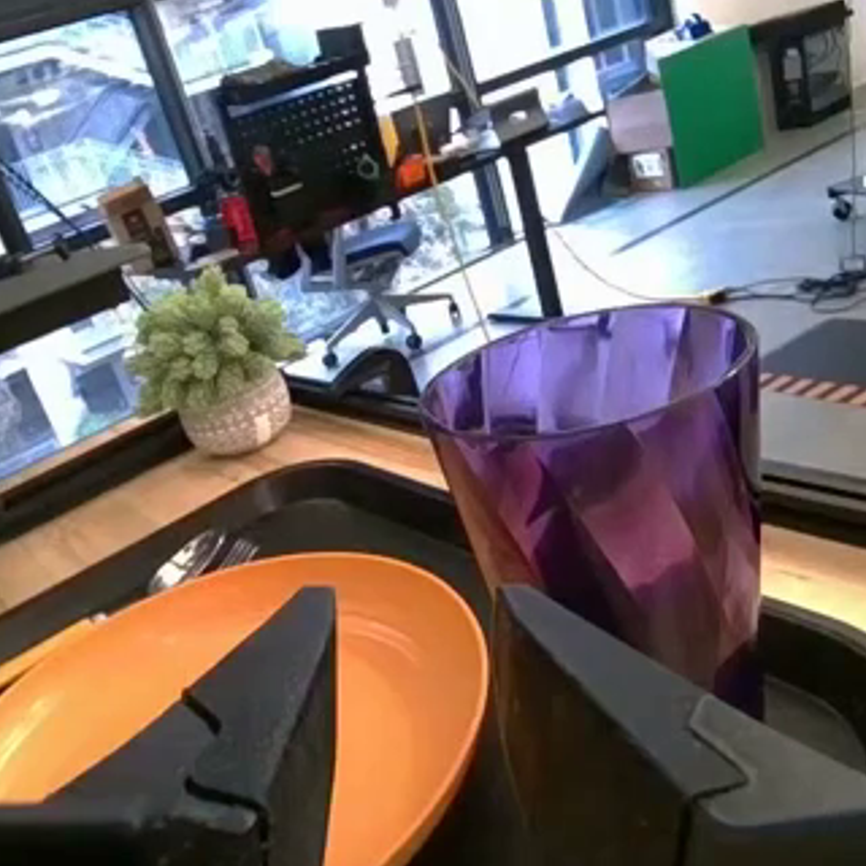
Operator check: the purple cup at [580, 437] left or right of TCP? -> Right
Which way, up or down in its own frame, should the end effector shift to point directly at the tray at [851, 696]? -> Down
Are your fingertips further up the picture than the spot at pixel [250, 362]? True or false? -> False
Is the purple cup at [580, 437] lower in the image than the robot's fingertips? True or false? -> False
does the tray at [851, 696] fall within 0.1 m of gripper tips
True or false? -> False
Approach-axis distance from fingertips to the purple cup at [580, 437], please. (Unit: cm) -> 9.9 cm
